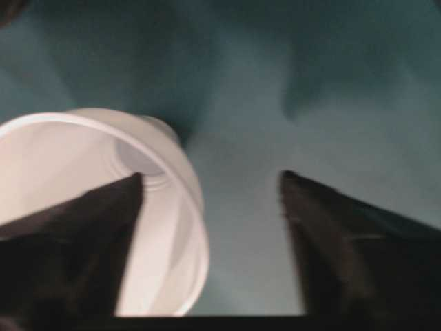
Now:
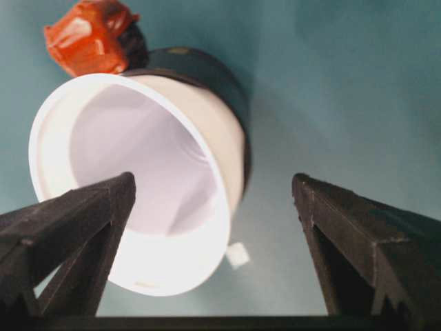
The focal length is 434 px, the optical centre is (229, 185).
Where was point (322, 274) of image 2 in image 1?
on the gripper
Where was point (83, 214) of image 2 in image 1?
on the gripper
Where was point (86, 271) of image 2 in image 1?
on the gripper
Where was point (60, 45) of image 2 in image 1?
out of view
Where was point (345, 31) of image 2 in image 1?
out of view
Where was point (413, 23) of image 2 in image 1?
out of view
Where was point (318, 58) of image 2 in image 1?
out of view
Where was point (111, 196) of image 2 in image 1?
on the gripper
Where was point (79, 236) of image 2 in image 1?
on the gripper
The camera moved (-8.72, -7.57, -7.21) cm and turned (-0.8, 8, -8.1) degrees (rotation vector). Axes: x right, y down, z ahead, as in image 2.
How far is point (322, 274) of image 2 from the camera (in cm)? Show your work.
In image 1: it moves with the camera, so can't triangulate
Depth by eye ≈ 10.4 cm
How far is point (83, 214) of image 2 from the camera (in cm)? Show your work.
In image 1: it moves with the camera, so can't triangulate
Depth by eye ≈ 8.5 cm
